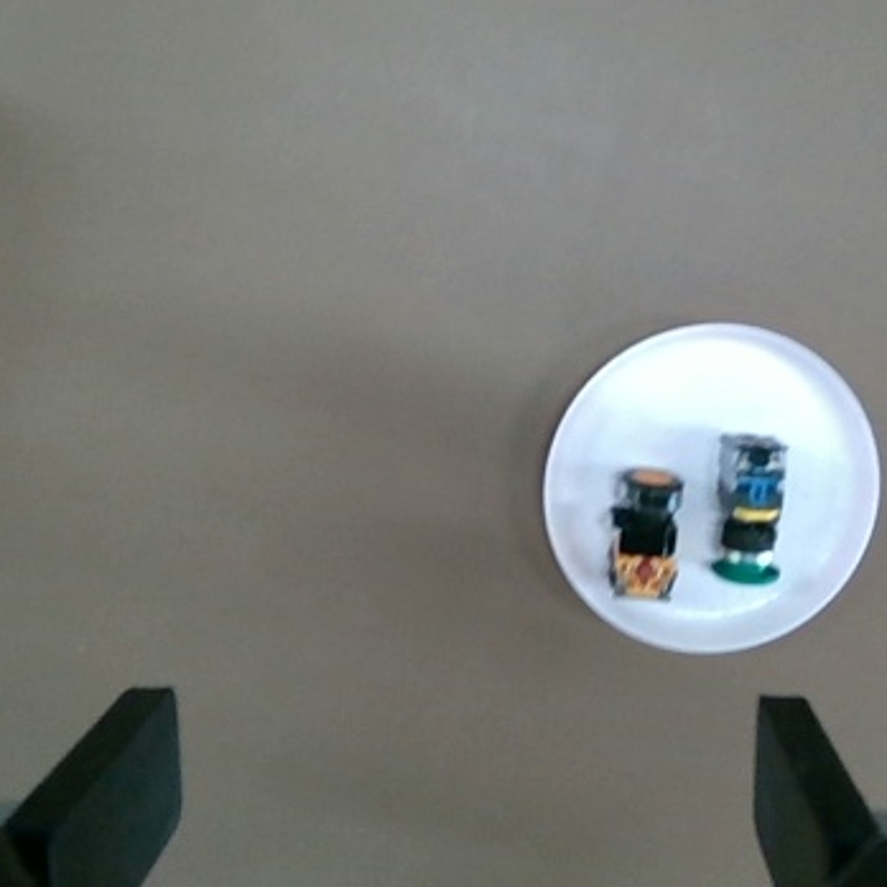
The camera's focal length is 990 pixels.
Approach-axis distance from fingertips to the white plate near (684,388), please. (Unit: inches) Format: JSON Answer: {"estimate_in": 15.2}
In which direction and by how much should the end effector translate sideways to align with the white plate near (684,388)? (Unit: inches) Format: JSON Positive means right. Answer: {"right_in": 3.7}
